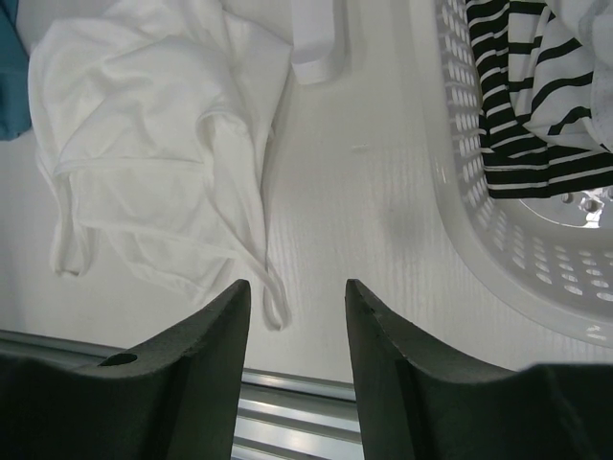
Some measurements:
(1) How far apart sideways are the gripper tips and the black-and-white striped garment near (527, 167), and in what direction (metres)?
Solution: 0.118 meters right
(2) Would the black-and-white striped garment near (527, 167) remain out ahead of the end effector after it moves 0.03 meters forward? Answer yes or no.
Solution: yes
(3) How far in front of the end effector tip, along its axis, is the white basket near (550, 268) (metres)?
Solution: 0.016 meters
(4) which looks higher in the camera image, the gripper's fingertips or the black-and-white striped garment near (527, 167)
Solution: the black-and-white striped garment near (527, 167)
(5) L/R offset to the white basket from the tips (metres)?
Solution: 0.116 meters right
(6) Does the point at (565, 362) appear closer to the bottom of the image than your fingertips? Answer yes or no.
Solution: yes
